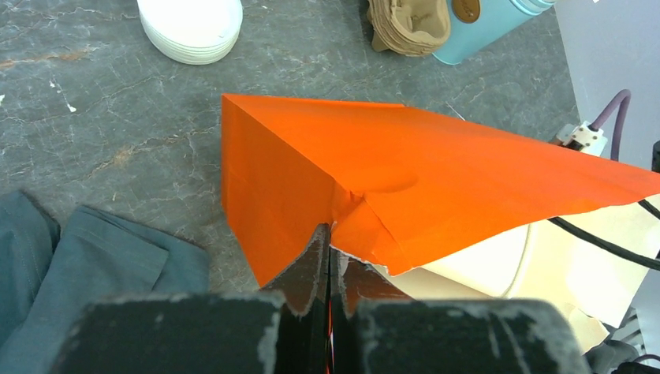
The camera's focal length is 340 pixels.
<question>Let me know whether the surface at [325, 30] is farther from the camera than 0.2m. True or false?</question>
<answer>true</answer>
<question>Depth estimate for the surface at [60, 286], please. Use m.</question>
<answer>0.250</answer>
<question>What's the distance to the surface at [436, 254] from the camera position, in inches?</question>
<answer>4.3</answer>
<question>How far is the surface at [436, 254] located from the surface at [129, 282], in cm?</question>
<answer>27.3</answer>
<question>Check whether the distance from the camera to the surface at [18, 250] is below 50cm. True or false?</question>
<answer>true</answer>
